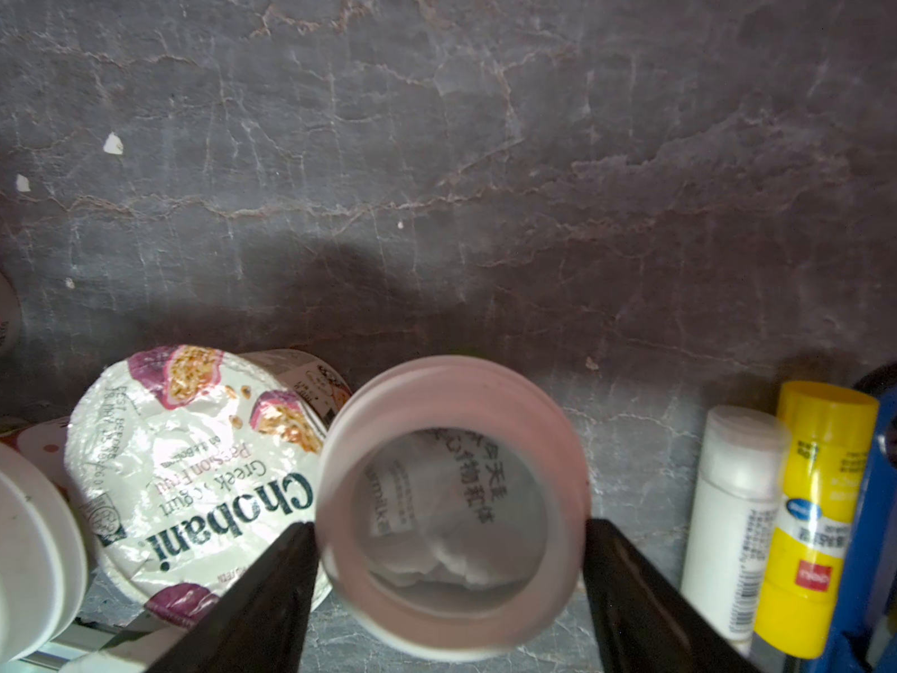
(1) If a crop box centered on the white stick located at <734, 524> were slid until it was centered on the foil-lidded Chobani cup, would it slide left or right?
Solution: left
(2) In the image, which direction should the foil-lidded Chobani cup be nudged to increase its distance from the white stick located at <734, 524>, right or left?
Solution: left
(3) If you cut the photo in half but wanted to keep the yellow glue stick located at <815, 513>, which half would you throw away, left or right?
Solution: left
